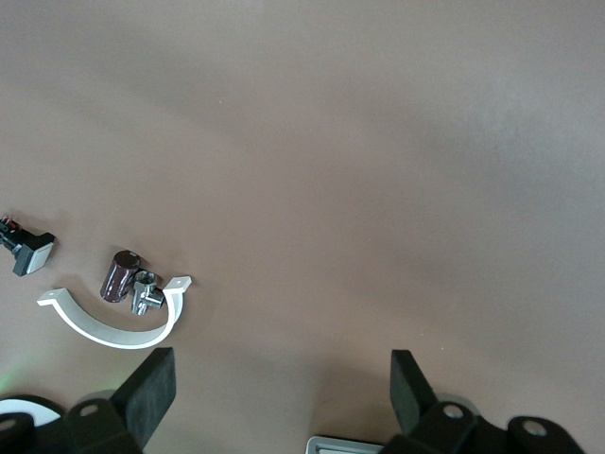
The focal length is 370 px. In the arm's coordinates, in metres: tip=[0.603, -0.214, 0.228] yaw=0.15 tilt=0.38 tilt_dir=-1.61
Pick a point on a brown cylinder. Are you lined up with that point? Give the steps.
Brown cylinder: pixel (119, 274)
Spot straight below the gripper: (310, 190)
Error right in the image ≈ -0.219 m
Error up in the image ≈ -0.096 m
Image right, in the arm's axes = (cos(yaw), sin(yaw)) = (cos(0.15), sin(0.15)) = (0.989, 0.149)
Image up, in the arm's axes = (-sin(yaw), cos(yaw)) = (-0.149, 0.989)
Move = error right * image right + error up * image up = -0.219 * (0.989, 0.149) + (-0.096) * (-0.149, 0.989) = (-0.202, -0.128) m
Target = tip + move = (0.603, -0.214) + (-0.202, -0.128) = (0.401, -0.342) m
Length of the move = sqrt((-0.202)^2 + (-0.128)^2) = 0.239 m
Lined up (within 0.02 m)? 0.239 >= 0.02, so no
